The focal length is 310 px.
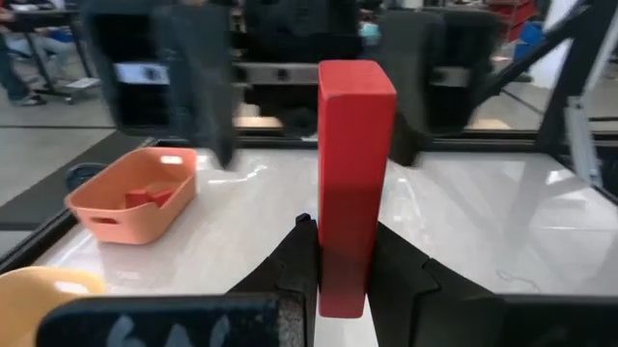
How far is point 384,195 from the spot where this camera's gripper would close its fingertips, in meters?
0.357

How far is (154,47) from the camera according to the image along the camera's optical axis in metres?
0.131

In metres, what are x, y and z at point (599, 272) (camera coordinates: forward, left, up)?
(0.323, -0.300, -0.100)

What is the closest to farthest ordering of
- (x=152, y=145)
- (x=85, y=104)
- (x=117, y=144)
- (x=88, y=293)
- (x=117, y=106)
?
(x=117, y=106)
(x=88, y=293)
(x=152, y=145)
(x=117, y=144)
(x=85, y=104)

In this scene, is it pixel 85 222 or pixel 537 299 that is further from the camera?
pixel 85 222

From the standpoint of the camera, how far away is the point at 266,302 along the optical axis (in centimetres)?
3.5

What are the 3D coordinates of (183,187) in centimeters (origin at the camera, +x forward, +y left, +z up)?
(41.7, 17.1, -1.5)

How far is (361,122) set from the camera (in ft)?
0.212

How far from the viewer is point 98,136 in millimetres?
2741

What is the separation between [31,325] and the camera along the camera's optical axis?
10.40 inches

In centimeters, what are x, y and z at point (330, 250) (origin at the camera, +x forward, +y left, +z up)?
(8.2, -0.5, -1.9)

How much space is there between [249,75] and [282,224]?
0.907 feet

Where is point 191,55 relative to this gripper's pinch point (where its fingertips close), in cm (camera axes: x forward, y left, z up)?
(1.0, 5.6, 6.6)

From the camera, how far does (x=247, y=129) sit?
25.34 inches

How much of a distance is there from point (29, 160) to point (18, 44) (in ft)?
6.073

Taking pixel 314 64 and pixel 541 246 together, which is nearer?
pixel 314 64

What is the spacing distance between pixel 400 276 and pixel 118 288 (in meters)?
0.342

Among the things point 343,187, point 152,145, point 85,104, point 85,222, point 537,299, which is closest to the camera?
point 537,299

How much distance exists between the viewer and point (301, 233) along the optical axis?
9.0cm

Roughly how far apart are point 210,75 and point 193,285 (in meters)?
0.267

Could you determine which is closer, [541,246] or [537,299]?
[537,299]

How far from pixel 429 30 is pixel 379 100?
88 millimetres

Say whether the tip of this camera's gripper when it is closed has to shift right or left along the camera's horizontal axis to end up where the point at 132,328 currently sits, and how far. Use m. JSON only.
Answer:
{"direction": "left", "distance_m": 0.031}

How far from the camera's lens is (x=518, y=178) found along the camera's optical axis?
1.588 ft

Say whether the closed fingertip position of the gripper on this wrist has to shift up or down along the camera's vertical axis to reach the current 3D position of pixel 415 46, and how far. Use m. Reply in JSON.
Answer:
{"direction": "up", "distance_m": 0.072}

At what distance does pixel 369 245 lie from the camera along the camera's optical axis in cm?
8.3
